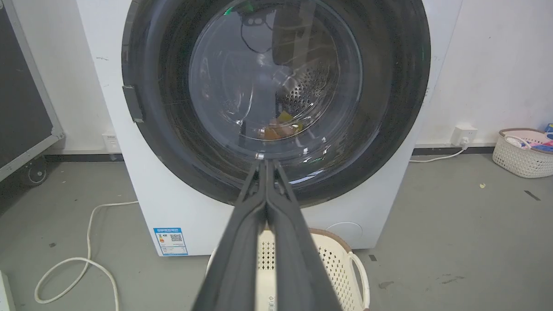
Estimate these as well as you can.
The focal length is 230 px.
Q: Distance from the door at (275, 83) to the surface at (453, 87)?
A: 979mm.
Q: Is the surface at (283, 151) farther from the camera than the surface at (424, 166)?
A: No.
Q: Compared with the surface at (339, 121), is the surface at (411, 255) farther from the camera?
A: Yes.
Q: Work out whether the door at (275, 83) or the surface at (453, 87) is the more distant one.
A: The surface at (453, 87).
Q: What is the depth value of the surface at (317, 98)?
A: 449mm.
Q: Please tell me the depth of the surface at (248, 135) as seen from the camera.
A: 476mm.
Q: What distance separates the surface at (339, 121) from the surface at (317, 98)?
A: 65mm.
